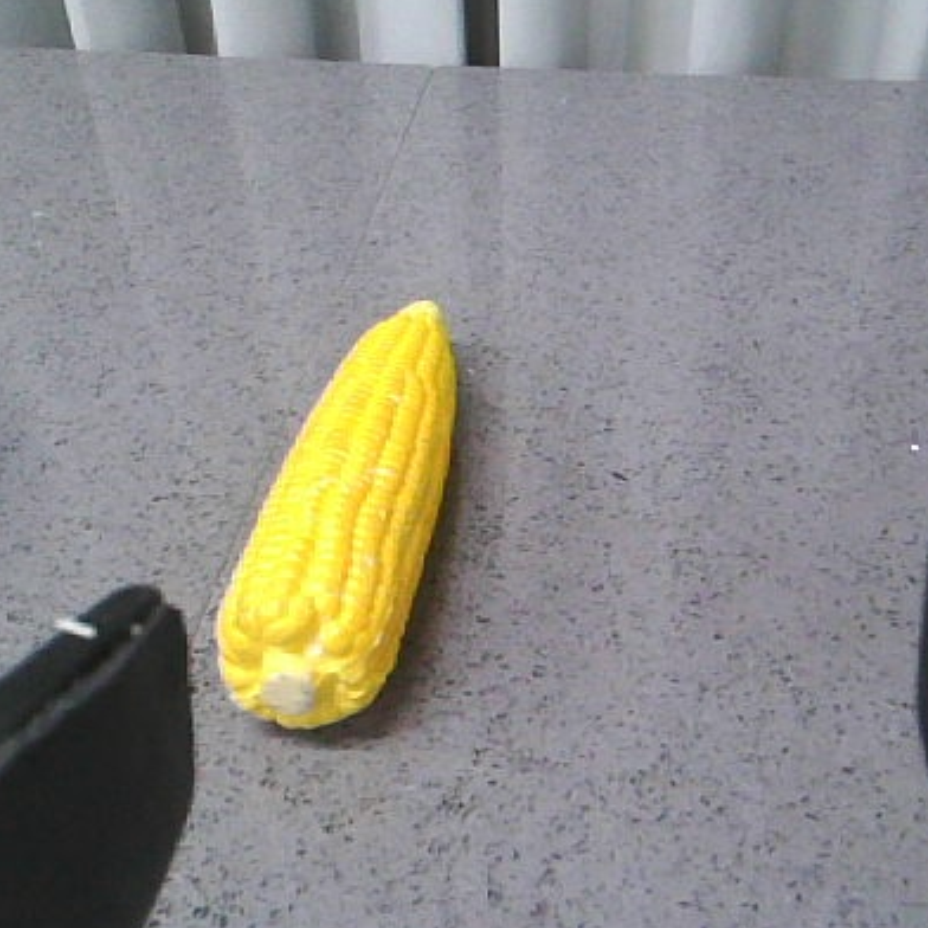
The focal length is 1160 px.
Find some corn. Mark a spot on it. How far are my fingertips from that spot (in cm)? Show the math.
Where the fingertips would meet: pixel (569, 661), depth ≈ 11.7 cm
Corn: pixel (318, 600), depth ≈ 29.6 cm
Ahead = object depth - fingertip depth = 29.6 - 11.7 = 17.9 cm
Right of the fingertips ≈ -5.9 cm
Down from the fingertips ≈ 3.3 cm
Total distance = √(ahead² + right² + down²) = √(17.9² + (-5.9)² + 3.3²) = 19.1 cm
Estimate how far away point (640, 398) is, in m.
0.44
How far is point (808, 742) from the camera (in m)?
0.32
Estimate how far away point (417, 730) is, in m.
0.32
